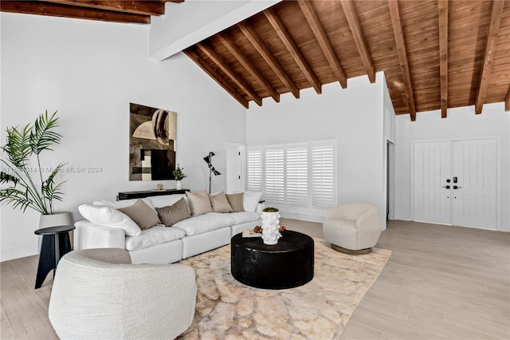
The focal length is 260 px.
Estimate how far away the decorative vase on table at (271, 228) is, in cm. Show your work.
Edges: (271, 212), (271, 245)
Real span ≈ 37.8 cm
Span in pixels = 245 - 212 = 33 px
Depth = focal length · real span / span in pixels = 260 · 37.8 / 33 = 297.8 cm
